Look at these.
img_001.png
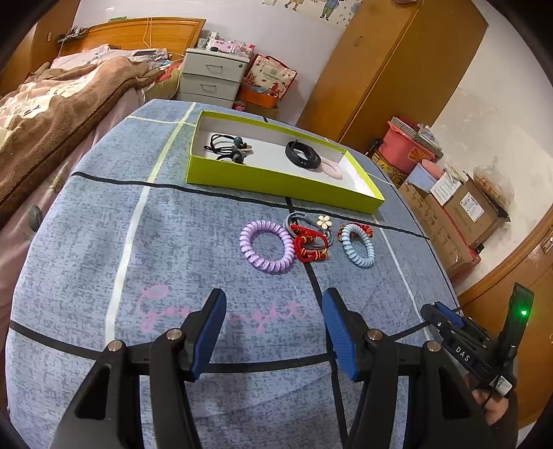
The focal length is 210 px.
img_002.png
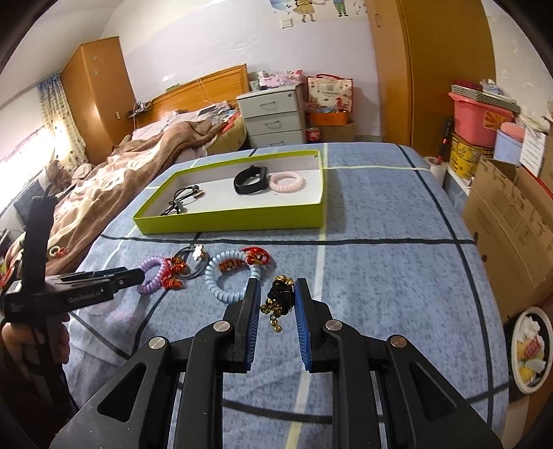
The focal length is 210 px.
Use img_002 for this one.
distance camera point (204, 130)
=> ~47.6 inches.
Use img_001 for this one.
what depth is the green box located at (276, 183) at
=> ~8.9 inches.
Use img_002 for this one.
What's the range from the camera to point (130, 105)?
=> ~66.8 inches.
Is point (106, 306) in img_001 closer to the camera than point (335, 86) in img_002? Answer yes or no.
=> Yes.
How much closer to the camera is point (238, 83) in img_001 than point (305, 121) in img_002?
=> 12.1 inches.
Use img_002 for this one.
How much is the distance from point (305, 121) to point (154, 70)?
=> ~69.2 inches.
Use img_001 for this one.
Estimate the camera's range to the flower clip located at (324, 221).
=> ~8.8 inches.
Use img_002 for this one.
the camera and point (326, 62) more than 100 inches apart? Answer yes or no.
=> No.
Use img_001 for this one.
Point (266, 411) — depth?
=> ~3.9 inches.
